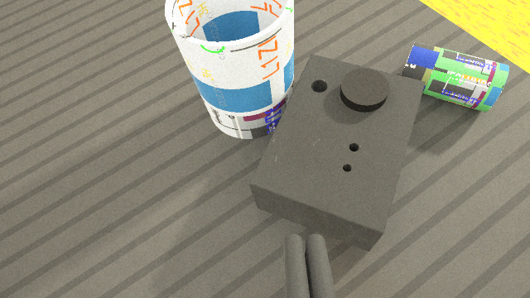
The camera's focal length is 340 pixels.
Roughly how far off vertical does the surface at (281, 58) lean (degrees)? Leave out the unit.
1
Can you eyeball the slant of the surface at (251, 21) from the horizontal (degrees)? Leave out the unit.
89
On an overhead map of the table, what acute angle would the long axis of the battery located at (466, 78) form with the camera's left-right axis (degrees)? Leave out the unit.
26
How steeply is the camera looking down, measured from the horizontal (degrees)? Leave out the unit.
61
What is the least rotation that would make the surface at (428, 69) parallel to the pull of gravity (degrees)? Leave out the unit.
47
